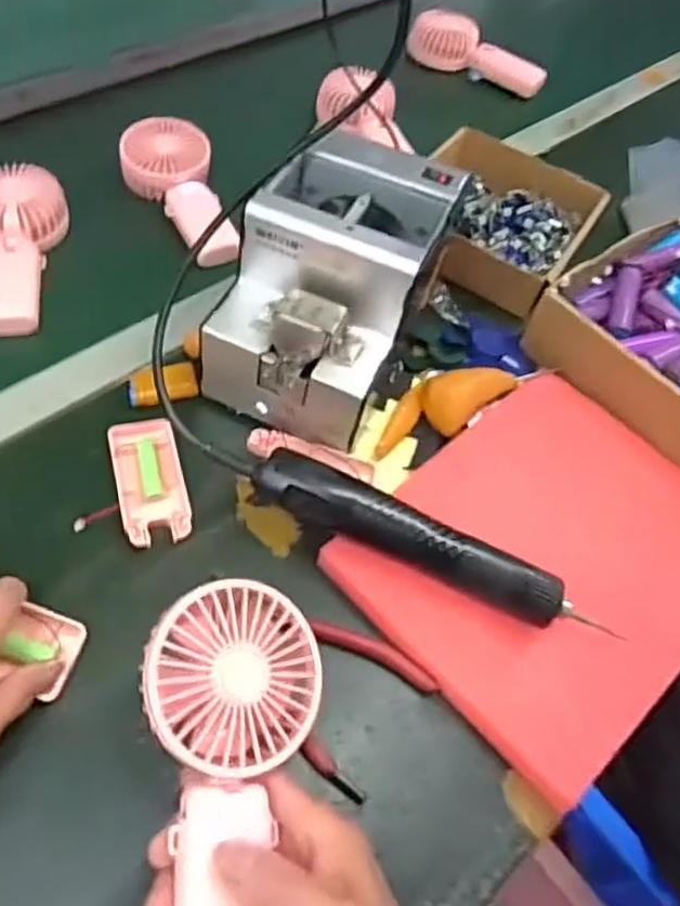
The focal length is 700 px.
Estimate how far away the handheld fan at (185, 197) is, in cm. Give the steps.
Endpoints: (155, 117), (202, 268)
True size ≈ 15.5 cm
Size in pixels = √((202 - 155)² + (268 - 117)²) = 158 px
Depth = focal length × true size / size in pixels = 700 × 15.5 / 158 = 68.7 cm
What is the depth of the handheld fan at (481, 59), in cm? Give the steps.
Endpoints: (410, 30), (547, 74)
True size ≈ 18.4 cm
Size in pixels = √((547 - 410)² + (74 - 30)²) = 144 px
Depth = focal length × true size / size in pixels = 700 × 18.4 / 144 = 89.4 cm
